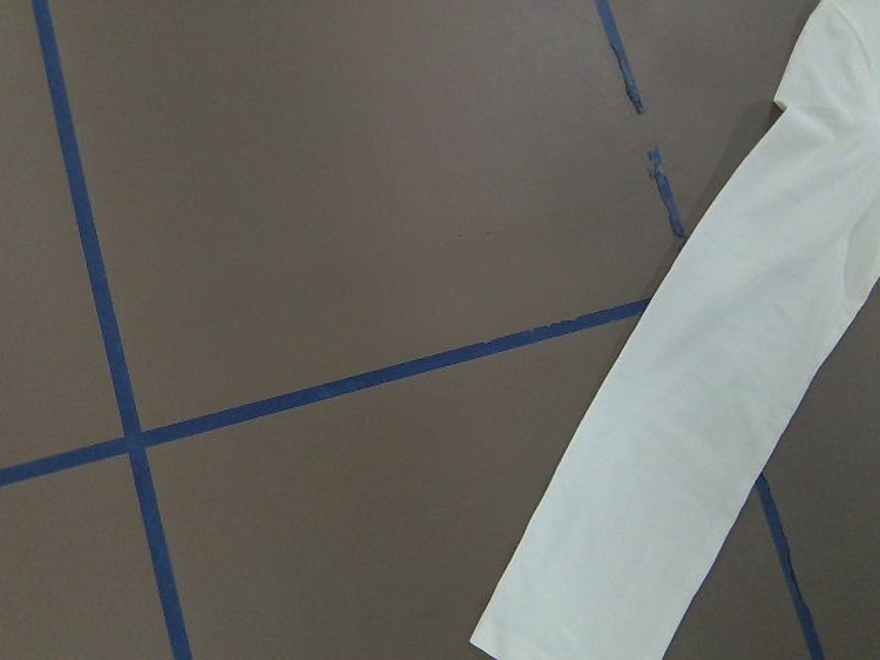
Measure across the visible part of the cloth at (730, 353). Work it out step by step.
Physical size: about 13.4 cm
Edge pixels: (649, 307), (802, 394)
Size in the image = sqrt((802 - 649)^2 + (394 - 307)^2) = 176 px
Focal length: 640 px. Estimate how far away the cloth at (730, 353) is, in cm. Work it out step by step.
Distance from the camera = focal length * physical size / size in the image = 640 * 13.4 / 176 = 48.7 cm
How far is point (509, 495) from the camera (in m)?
0.428
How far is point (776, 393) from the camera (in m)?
0.470
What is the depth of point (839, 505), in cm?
46.6
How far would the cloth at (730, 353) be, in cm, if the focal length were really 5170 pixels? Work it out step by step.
Distance from the camera = focal length * physical size / size in the image = 5170 * 13.4 / 176 = 393.6 cm
